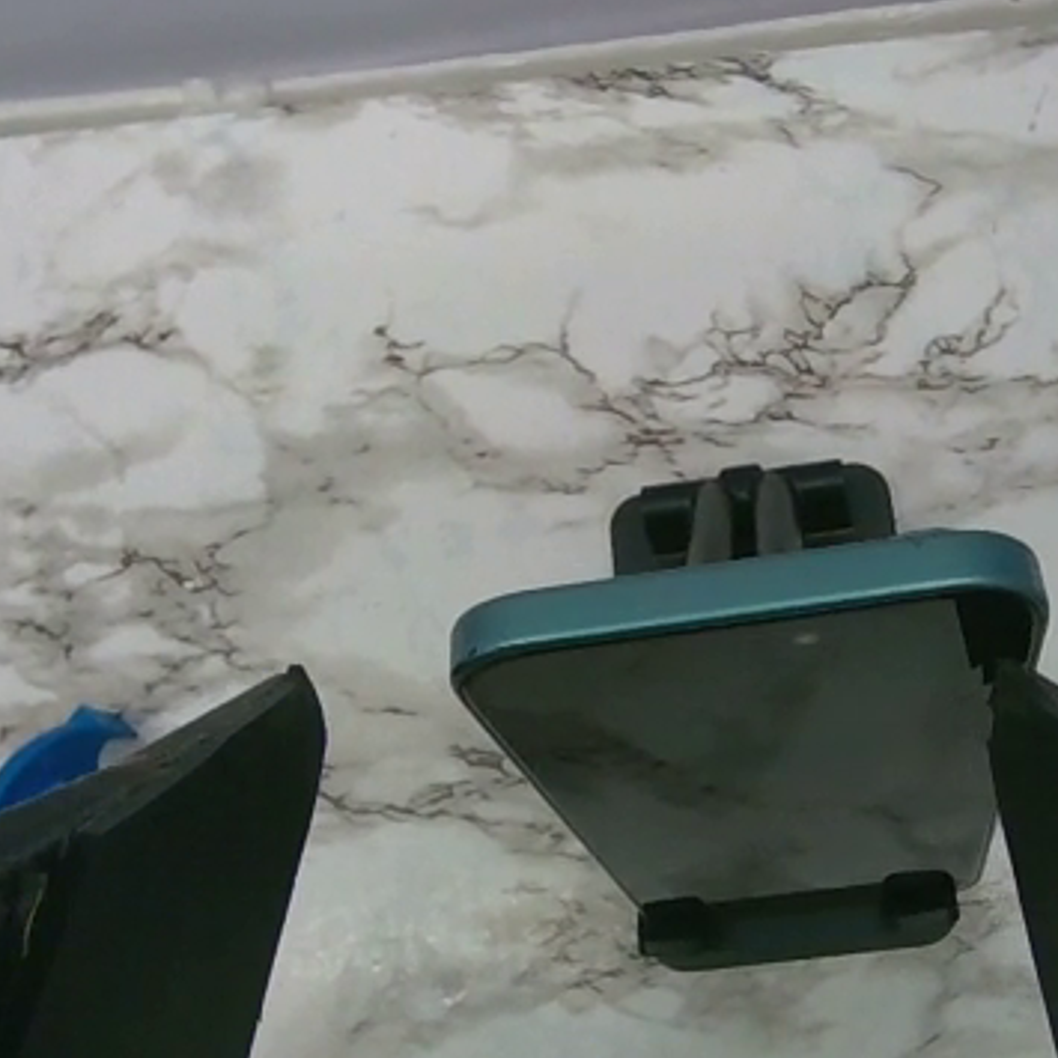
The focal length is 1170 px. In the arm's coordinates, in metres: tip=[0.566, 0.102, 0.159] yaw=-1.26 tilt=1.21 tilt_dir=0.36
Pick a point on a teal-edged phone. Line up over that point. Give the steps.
Teal-edged phone: at (770, 707)
Where the gripper would land: (651, 703)
Offset right in the image ≈ 0.015 m
Offset up in the image ≈ 0.000 m
Image right, in the arm's axes = (cos(yaw), sin(yaw)) = (cos(-1.26), sin(-1.26)) = (0.306, -0.952)
Image up, in the arm's axes = (-sin(yaw), cos(yaw)) = (0.952, 0.306)
Move = offset right * image right + offset up * image up = 0.015 * (0.306, -0.952) + 0.000 * (0.952, 0.306) = (0.005, -0.014) m
Target = tip + move = (0.566, 0.102) + (0.005, -0.014) = (0.571, 0.088) m
Distance to move = sqrt(0.005^2 + (-0.014)^2) = 0.015 m
Lined up before the move (within 0.02 m)? 0.015 < 0.02, so yes
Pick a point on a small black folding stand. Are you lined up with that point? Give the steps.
Small black folding stand: at (800, 922)
Where the gripper would land: (651, 703)
Offset right in the image ≈ 0.011 m
Offset up in the image ≈ -0.025 m
Image right, in the arm's axes = (cos(yaw), sin(yaw)) = (cos(-1.26), sin(-1.26)) = (0.306, -0.952)
Image up, in the arm's axes = (-sin(yaw), cos(yaw)) = (0.952, 0.306)
Move = offset right * image right + offset up * image up = 0.011 * (0.306, -0.952) + (-0.025) * (0.952, 0.306) = (-0.020, -0.018) m
Target = tip + move = (0.566, 0.102) + (-0.020, -0.018) = (0.546, 0.084) m
Distance to move = sqrt((-0.020)^2 + (-0.018)^2) = 0.027 m
Lined up (within 0.02 m)? 0.027 >= 0.02, so no
